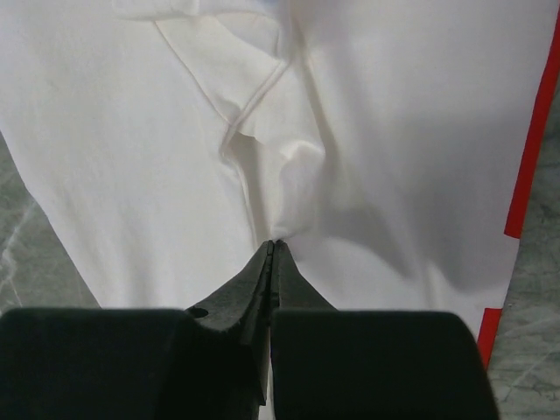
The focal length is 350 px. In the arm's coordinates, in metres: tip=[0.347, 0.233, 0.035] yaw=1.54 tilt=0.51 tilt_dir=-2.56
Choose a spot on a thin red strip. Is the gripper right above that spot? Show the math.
Thin red strip: at (518, 207)
Spot straight below the gripper: (287, 231)
Error right in the image ≈ 0.092 m
Error up in the image ≈ 0.024 m
Image right, in the arm's axes = (cos(yaw), sin(yaw)) = (cos(1.54), sin(1.54)) = (0.031, 1.000)
Image up, in the arm's axes = (-sin(yaw), cos(yaw)) = (-1.000, 0.031)
Move = error right × image right + error up × image up = 0.092 × (0.031, 1.000) + 0.024 × (-1.000, 0.031) = (-0.021, 0.093) m
New position = tip + move = (0.347, 0.233) + (-0.021, 0.093) = (0.326, 0.326) m
Length of the move = √((-0.021)² + 0.093²) = 0.095 m
Lined up (within 0.02 m)? 0.095 ≥ 0.02, so no
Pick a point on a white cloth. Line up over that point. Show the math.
White cloth: at (181, 133)
Spot straight below the gripper: (287, 231)
Error right in the image ≈ -0.050 m
Error up in the image ≈ 0.043 m
Image right, in the arm's axes = (cos(yaw), sin(yaw)) = (cos(1.54), sin(1.54)) = (0.031, 1.000)
Image up, in the arm's axes = (-sin(yaw), cos(yaw)) = (-1.000, 0.031)
Move = error right × image right + error up × image up = -0.050 × (0.031, 1.000) + 0.043 × (-1.000, 0.031) = (-0.045, -0.049) m
New position = tip + move = (0.347, 0.233) + (-0.045, -0.049) = (0.302, 0.184) m
Length of the move = √((-0.045)² + (-0.049)²) = 0.067 m
Lined up before the move (within 0.02 m)? 0.067 ≥ 0.02, so no
